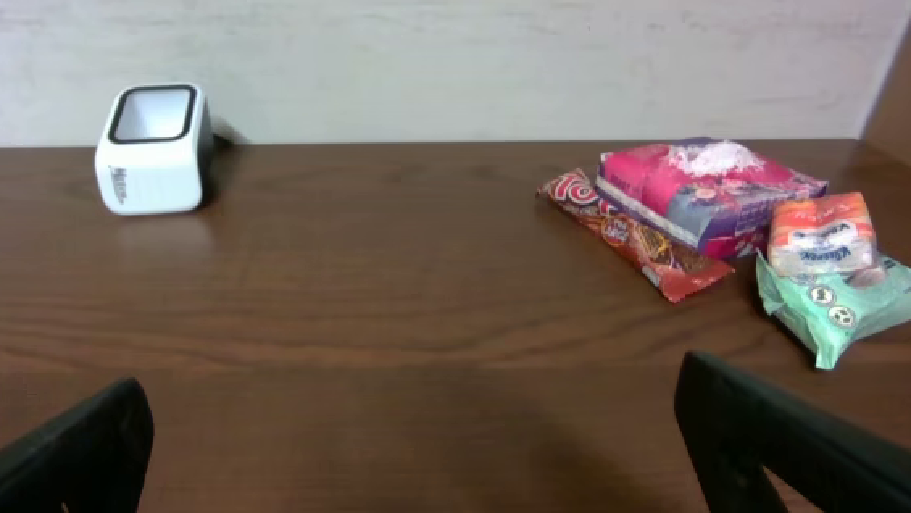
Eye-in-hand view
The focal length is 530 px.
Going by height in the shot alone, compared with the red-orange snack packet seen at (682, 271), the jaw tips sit lower.
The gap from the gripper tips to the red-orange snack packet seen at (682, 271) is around 13.6 in.
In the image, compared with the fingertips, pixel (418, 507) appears lower.
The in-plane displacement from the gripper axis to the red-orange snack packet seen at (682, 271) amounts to 8.0 in to the right and 4.6 in down.
